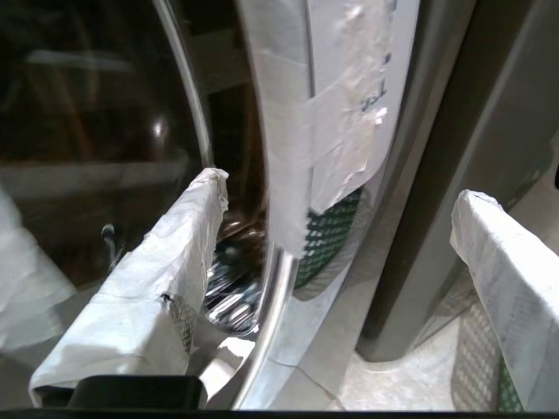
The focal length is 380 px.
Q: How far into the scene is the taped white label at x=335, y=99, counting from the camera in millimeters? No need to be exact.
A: 100
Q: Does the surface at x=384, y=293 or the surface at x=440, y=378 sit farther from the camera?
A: surface at x=440, y=378
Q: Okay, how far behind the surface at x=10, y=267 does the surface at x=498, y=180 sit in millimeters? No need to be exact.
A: 198
